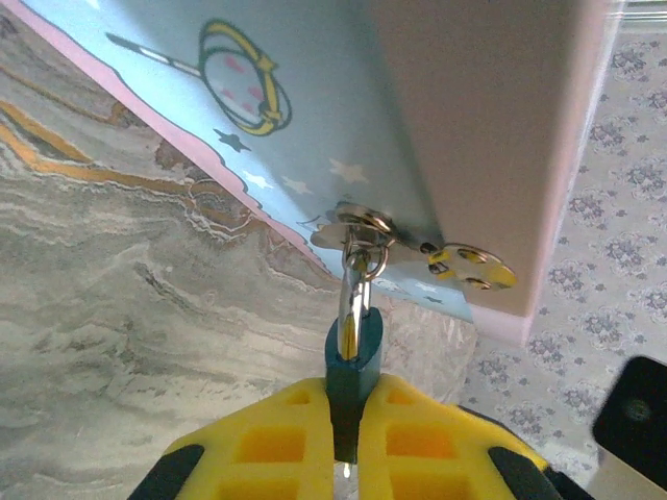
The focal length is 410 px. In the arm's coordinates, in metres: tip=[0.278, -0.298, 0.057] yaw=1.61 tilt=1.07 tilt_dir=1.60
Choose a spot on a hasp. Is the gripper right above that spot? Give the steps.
Hasp: at (360, 221)
Going straight down, the gripper lands at: (207, 345)
Offset right in the picture ≈ 0.011 m
Offset up in the picture ≈ 0.041 m
Picture right, in the arm's axes = (cos(yaw), sin(yaw)) = (cos(1.61), sin(1.61)) = (-0.039, 0.999)
Picture up, in the arm's axes = (-sin(yaw), cos(yaw)) = (-0.999, -0.039)
Move = offset right × picture right + offset up × picture up = 0.011 × (-0.039, 0.999) + 0.041 × (-0.999, -0.039) = (-0.041, 0.009) m
Goal = tip + move = (0.278, -0.298) + (-0.041, 0.009) = (0.237, -0.289) m
Length of the move = √((-0.041)² + 0.009²) = 0.042 m
Lined up (within 0.02 m)? 0.042 ≥ 0.02, so no
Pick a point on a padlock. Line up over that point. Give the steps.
Padlock: at (352, 359)
Going straight down, the gripper lands at: (207, 345)
Offset right in the picture ≈ -0.005 m (measured in the arm's xy plane; from this camera angle, the point appears right of the landing spot)
Offset up in the picture ≈ 0.019 m (measured in the arm's xy plane; from this camera angle, the point appears below the landing spot)
Picture right, in the arm's axes = (cos(yaw), sin(yaw)) = (cos(1.61), sin(1.61)) = (-0.039, 0.999)
Picture up, in the arm's axes = (-sin(yaw), cos(yaw)) = (-0.999, -0.039)
Move = offset right × picture right + offset up × picture up = -0.005 × (-0.039, 0.999) + 0.019 × (-0.999, -0.039) = (-0.019, -0.006) m
Goal = tip + move = (0.278, -0.298) + (-0.019, -0.006) = (0.259, -0.304) m
Length of the move = √((-0.019)² + (-0.006)²) = 0.01992 m
Lined up to begin with (within 0.02 m)? 0.01992 < 0.02, so yes
